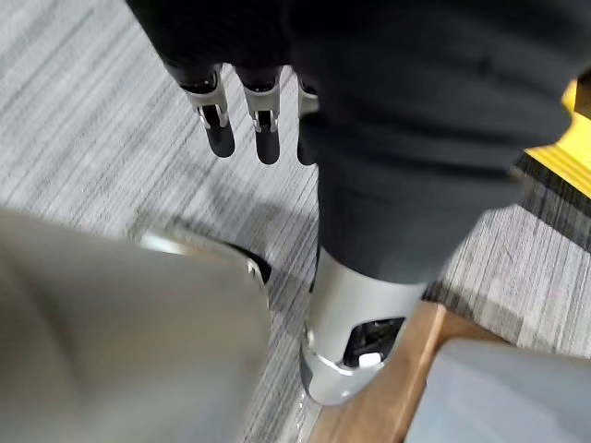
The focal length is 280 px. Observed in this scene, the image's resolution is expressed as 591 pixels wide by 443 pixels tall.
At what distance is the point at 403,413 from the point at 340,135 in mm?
472

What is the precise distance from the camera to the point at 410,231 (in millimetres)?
66

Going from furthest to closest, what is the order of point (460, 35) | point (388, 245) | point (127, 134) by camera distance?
point (127, 134)
point (388, 245)
point (460, 35)

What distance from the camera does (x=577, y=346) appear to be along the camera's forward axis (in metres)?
0.606

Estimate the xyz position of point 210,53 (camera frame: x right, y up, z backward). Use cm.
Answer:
(-2.7, 5.0, -7.9)

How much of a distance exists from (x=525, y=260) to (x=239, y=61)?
0.747m

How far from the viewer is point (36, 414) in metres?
0.100

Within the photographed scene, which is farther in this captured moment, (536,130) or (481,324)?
(481,324)

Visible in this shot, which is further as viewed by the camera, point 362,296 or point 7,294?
point 7,294

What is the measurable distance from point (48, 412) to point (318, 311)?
0.360 feet

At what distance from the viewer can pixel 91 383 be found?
0.395 ft

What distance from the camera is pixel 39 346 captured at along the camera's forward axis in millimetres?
106

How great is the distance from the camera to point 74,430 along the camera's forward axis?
112 millimetres

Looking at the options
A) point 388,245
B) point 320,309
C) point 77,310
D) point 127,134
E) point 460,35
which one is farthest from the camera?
point 127,134

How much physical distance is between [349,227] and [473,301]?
617 mm

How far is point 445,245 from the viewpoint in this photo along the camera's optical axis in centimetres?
7.0

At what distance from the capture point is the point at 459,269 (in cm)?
57.8

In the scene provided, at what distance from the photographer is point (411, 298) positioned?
0.271 feet

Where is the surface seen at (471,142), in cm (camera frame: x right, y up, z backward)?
(3.3, 1.7, -5.4)

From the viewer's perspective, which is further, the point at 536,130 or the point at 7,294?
the point at 7,294

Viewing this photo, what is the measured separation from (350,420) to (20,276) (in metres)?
0.476

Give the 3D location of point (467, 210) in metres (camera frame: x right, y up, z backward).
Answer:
(0.036, 0.004, -0.062)

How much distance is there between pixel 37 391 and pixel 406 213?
0.467ft
